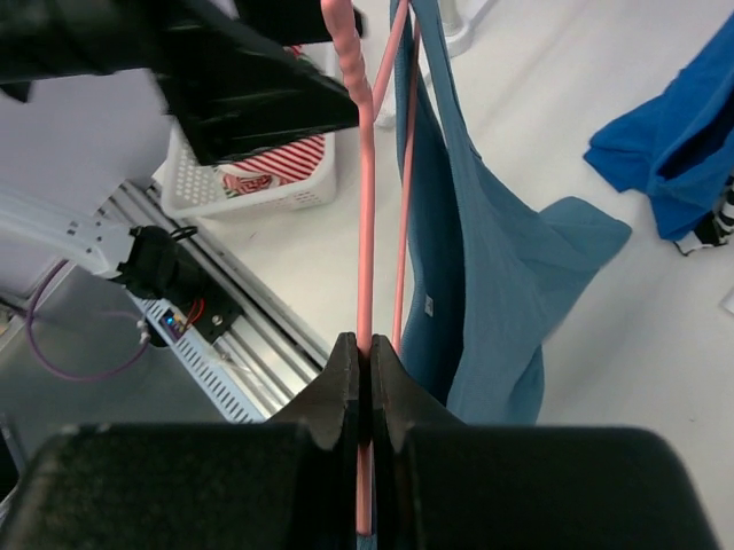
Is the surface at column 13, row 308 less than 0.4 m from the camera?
No.
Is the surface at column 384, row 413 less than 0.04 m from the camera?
No.
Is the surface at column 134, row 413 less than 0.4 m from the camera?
No.
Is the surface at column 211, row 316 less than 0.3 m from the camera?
No.
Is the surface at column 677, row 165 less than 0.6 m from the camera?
Yes.
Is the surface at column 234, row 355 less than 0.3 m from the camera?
No.
